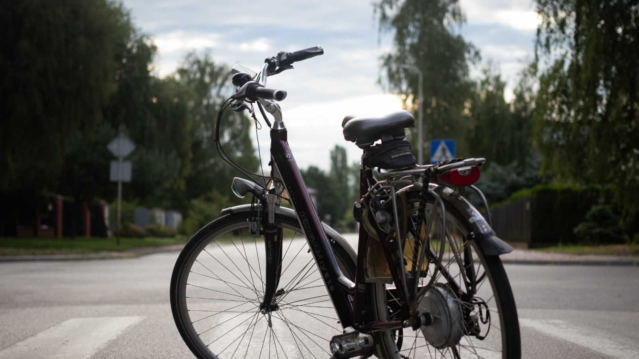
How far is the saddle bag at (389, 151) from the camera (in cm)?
344.3
